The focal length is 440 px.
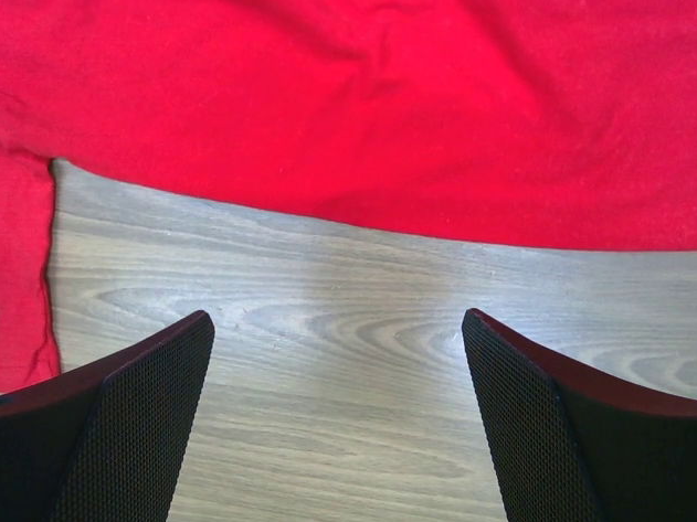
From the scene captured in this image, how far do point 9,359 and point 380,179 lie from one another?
25.2cm

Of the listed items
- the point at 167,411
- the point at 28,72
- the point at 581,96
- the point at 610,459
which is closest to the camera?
the point at 610,459

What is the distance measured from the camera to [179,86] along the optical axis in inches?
9.27

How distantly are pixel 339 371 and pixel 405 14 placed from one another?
0.194m

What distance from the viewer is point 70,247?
255mm

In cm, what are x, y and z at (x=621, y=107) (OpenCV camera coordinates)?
(13.7, -7.7, 21.5)

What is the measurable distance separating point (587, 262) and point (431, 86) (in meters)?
0.123

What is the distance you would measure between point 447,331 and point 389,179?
0.089 metres

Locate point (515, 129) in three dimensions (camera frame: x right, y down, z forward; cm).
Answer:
(8.6, -6.8, 22.2)

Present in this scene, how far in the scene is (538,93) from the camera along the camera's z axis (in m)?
0.218

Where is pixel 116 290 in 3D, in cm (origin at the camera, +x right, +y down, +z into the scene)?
(-13.7, 1.8, 25.5)

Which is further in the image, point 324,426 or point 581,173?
point 324,426

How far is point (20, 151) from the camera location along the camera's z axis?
0.248 m

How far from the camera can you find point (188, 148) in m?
0.239

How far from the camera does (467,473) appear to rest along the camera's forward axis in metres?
0.248

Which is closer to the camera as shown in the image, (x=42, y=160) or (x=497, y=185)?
(x=497, y=185)

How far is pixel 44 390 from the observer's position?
8.4cm

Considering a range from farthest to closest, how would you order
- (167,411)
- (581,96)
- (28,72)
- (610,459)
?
(28,72), (581,96), (167,411), (610,459)

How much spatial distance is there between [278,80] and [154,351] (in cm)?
17.0

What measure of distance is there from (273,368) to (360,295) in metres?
0.067

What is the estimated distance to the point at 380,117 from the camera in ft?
0.747

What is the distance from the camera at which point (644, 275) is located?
0.736ft
